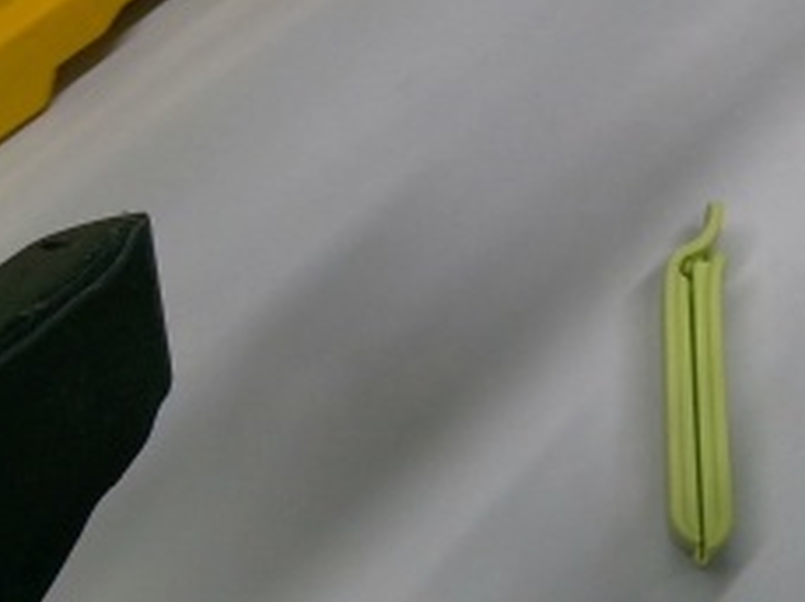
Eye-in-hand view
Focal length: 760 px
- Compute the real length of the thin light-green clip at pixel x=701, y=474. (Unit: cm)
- around 6.0 centimetres
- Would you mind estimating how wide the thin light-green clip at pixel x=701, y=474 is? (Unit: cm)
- around 1.0 centimetres
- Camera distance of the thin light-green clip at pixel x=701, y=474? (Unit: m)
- around 0.132 metres
